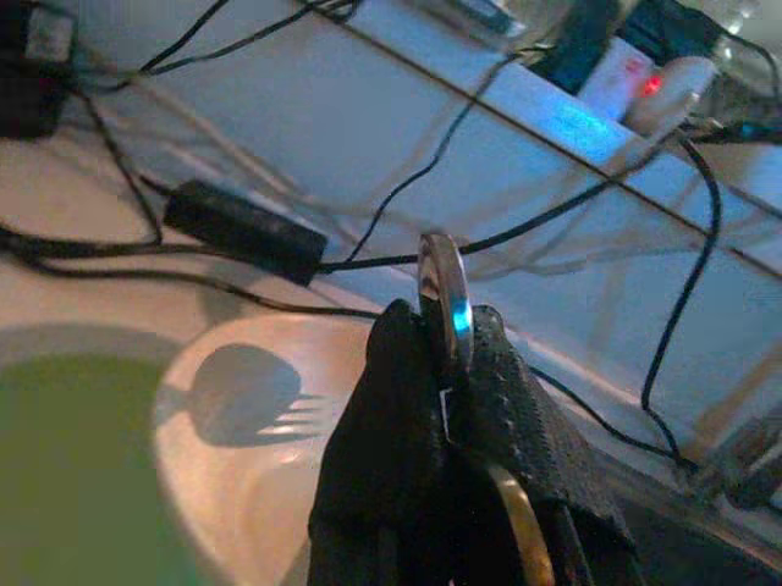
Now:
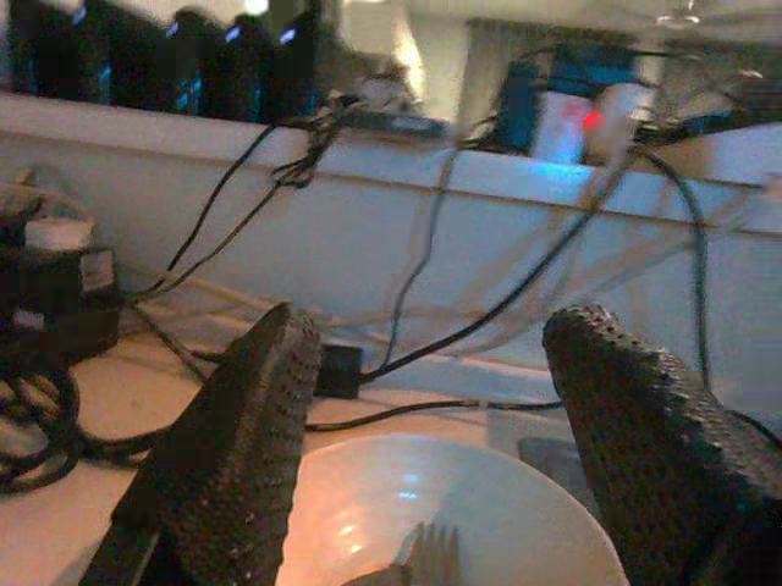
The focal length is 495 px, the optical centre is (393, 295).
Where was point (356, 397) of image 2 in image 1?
[307, 285]
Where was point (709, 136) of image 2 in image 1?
[757, 146]
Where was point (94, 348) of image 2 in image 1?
[24, 129]
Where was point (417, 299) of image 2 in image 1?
[402, 206]
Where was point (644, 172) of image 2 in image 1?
[680, 159]
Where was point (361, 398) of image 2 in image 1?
[311, 288]
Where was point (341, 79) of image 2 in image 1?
out of view
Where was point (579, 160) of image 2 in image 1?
[618, 124]
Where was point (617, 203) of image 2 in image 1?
[642, 181]
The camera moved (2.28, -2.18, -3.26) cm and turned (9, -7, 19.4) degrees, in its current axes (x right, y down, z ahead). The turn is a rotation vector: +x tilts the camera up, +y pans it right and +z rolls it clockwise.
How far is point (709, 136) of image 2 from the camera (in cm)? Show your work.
In image 1: (757, 146)
Lens distortion: small
Corrected for the turn = (757, 146) rotated by (-9, 7, -19.4) degrees = (771, 91)
Disparity in x = 771 - 709 = 62 px
Pixels from centre = 771 - 393 = 378 px
Depth = (focal length × move right - pixels from centre × move ahead) / disparity = (495 × 2.28 - 378 × (-3.26)) / 62 = (1128.6 - (-1232.28)) / 62 = 2360.88 / 62 = 38.1 cm
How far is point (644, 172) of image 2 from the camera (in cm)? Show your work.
In image 1: (680, 159)
Lens distortion: small
Corrected for the turn = (680, 159) rotated by (-9, 7, -19.4) degrees = (698, 132)
Disparity in x = 698 - 644 = 54 px
Pixels from centre = 698 - 393 = 305 px
Depth = (focal length × move right - pixels from centre × move ahead) / disparity = (495 × 2.28 - 305 × (-3.26)) / 54 = (1128.6 - (-994.3)) / 54 = 2122.9 / 54 = 39.3 cm
